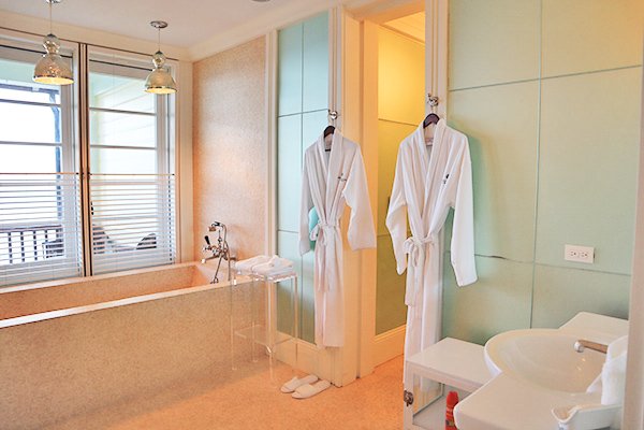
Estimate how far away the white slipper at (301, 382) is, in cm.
319.6
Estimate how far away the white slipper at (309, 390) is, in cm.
310.4
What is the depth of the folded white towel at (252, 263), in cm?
330.9
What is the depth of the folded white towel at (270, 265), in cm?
324.2
